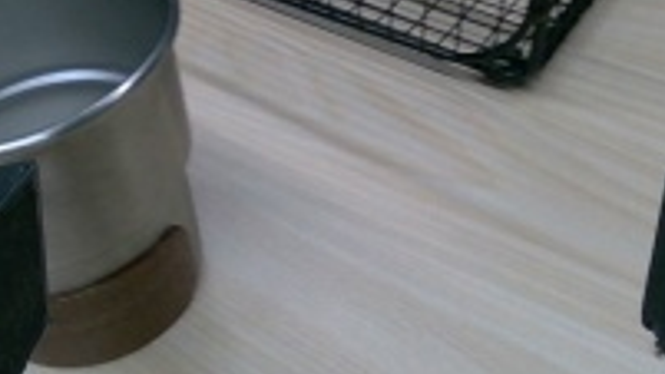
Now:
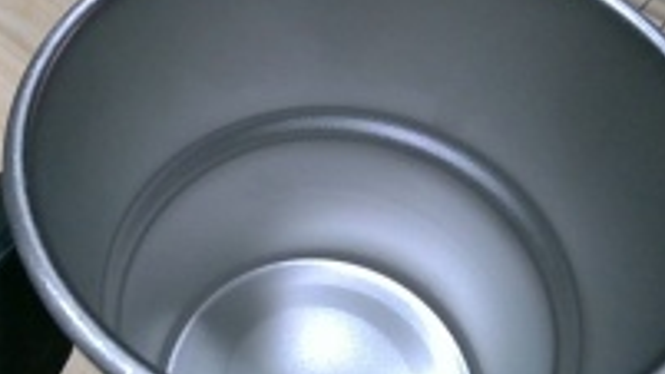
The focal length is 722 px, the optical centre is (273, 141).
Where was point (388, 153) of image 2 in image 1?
out of view
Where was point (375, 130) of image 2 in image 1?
out of view
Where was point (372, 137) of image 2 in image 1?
out of view
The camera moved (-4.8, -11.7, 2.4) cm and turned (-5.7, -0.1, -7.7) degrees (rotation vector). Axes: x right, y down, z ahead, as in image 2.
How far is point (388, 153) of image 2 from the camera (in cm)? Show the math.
Match in image 1: out of view, so can't triangulate
Depth ~ 11.3 cm
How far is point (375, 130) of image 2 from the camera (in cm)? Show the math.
Match in image 1: out of view, so can't triangulate
Depth ~ 11.1 cm
